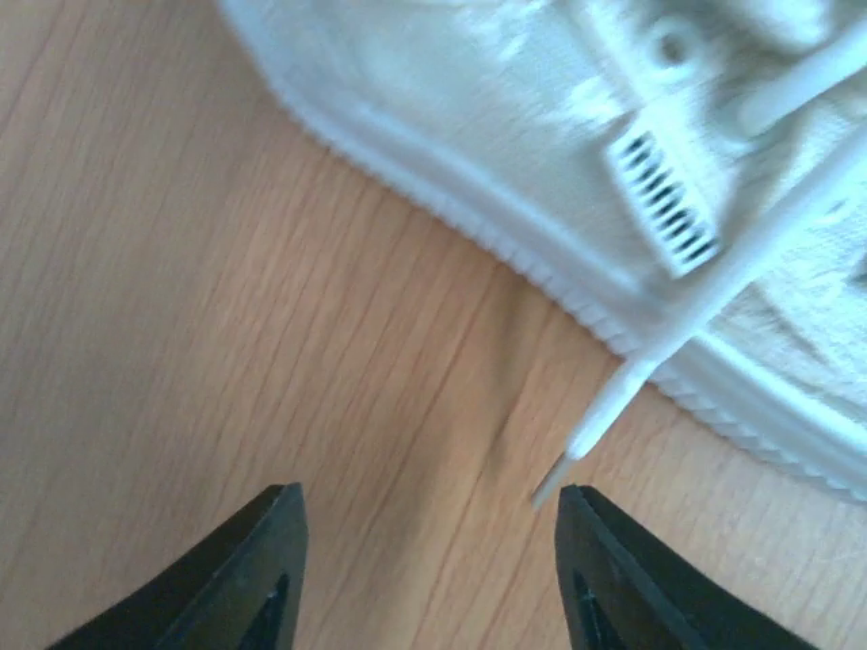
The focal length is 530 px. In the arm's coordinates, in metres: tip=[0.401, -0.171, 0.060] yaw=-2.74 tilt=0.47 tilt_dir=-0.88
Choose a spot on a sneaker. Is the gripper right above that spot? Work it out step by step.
Sneaker: at (585, 136)
Spot straight below the gripper: (457, 458)
Error right in the picture ≈ 0.024 m
Error up in the picture ≈ 0.062 m
Picture right, in the arm's axes = (cos(yaw), sin(yaw)) = (cos(-2.74), sin(-2.74)) = (-0.920, -0.391)
Picture up, in the arm's axes = (-sin(yaw), cos(yaw)) = (0.391, -0.920)
Move = error right × picture right + error up × picture up = 0.024 × (-0.920, -0.391) + 0.062 × (0.391, -0.920) = (0.002, -0.066) m
New position = tip + move = (0.401, -0.171) + (0.002, -0.066) = (0.403, -0.237) m
Distance to move = √(0.002² + (-0.066)²) = 0.066 m
Lined up (within 0.02 m)? 0.066 ≥ 0.02, so no
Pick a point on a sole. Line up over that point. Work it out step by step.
Sole: at (741, 400)
Spot straight below the gripper: (457, 458)
Error right in the picture ≈ 0.058 m
Error up in the picture ≈ 0.020 m
Picture right, in the arm's axes = (cos(yaw), sin(yaw)) = (cos(-2.74), sin(-2.74)) = (-0.920, -0.391)
Picture up, in the arm's axes = (-sin(yaw), cos(yaw)) = (0.391, -0.920)
Move = error right × picture right + error up × picture up = 0.058 × (-0.920, -0.391) + 0.020 × (0.391, -0.920) = (-0.046, -0.041) m
New position = tip + move = (0.401, -0.171) + (-0.046, -0.041) = (0.355, -0.212) m
Distance to move = √((-0.046)² + (-0.041)²) = 0.062 m
Lined up before moving (within 0.02 m)? 0.062 ≥ 0.02, so no
